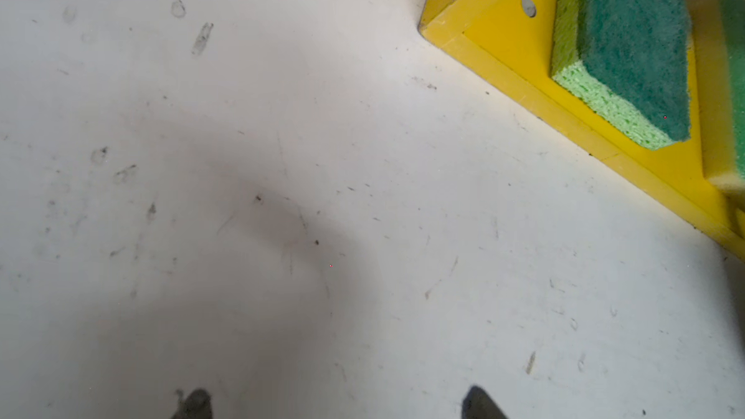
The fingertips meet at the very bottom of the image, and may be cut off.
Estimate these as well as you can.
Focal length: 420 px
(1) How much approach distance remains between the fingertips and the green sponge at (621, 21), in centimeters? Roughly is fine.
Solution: 13 centimeters
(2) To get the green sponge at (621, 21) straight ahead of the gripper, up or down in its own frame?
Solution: up
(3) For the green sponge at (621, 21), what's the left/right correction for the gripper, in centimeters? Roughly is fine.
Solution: 12 centimeters to the right
